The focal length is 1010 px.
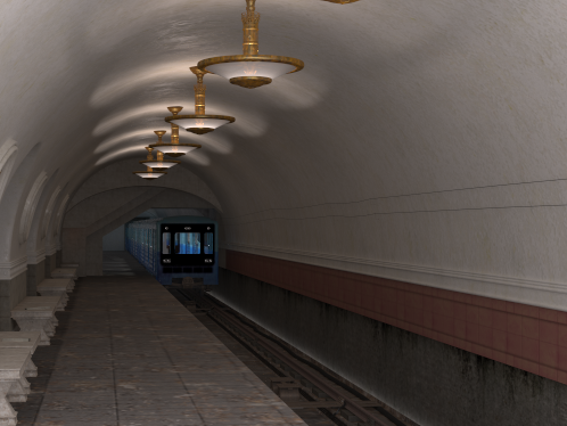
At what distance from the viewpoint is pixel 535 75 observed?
8612mm

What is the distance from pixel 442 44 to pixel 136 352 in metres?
6.59

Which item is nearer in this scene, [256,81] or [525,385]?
[256,81]

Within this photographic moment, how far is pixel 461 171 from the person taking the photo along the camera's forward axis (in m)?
11.5

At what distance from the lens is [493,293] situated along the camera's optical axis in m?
11.2

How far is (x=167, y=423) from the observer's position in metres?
8.93

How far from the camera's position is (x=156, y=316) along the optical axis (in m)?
19.5

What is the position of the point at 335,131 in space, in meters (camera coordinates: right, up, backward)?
(0.77, 1.21, -15.14)

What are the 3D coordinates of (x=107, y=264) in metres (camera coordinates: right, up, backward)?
(-7.93, -2.34, -45.09)

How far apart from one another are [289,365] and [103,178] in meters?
15.3

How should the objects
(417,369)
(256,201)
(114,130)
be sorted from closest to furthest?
(417,369) → (114,130) → (256,201)

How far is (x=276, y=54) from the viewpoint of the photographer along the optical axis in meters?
12.7

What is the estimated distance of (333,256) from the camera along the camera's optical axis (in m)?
18.6

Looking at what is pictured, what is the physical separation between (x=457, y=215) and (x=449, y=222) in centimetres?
32

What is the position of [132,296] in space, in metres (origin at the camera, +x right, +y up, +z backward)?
(-3.74, -2.07, -24.82)

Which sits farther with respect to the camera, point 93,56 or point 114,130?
point 114,130

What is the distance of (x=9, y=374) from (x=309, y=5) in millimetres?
4589

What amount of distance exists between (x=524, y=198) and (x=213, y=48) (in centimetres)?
465

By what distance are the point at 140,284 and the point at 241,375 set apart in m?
18.7

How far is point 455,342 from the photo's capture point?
1238cm

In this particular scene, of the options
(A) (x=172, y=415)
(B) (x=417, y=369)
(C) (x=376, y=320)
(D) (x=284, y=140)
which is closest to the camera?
(A) (x=172, y=415)

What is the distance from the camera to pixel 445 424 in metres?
13.0

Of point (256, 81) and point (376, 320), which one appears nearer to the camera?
point (256, 81)
